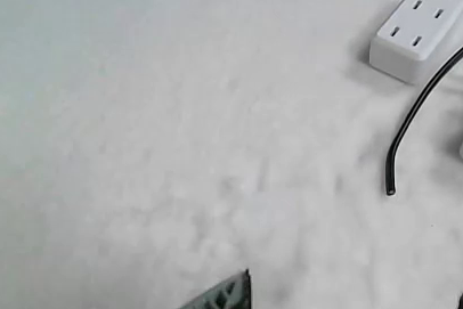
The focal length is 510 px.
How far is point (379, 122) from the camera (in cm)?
24.6
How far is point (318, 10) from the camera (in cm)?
28.4
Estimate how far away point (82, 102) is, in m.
0.264
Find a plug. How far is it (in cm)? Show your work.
Position in the image: (406, 46)
Edge pixels: (390, 17), (440, 45)
Size in pixels = √((440 − 390)² + (45 − 17)²) = 57 px
Physical size ≈ 2.9 cm
Depth = focal length × physical size ÷ size in pixels = 510 × 2.9 ÷ 57 = 25.9 cm
